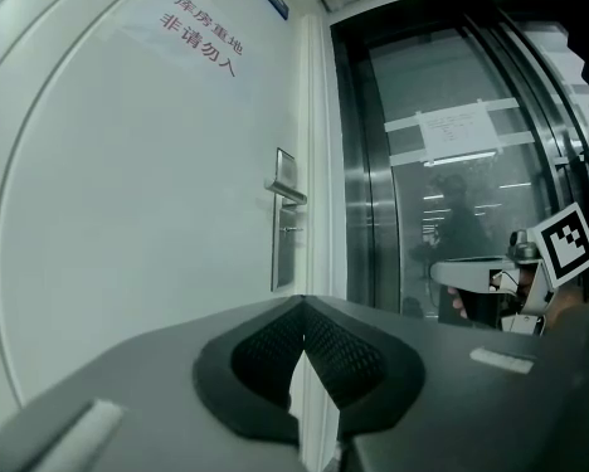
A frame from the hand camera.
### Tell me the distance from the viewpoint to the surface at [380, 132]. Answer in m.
0.734 m

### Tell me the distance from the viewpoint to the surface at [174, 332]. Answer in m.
0.071 m

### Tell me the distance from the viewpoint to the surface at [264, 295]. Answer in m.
0.390 m

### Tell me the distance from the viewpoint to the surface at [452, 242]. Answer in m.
0.589 m

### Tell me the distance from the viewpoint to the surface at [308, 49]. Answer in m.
0.500 m

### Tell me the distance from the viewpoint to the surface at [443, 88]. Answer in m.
0.555 m

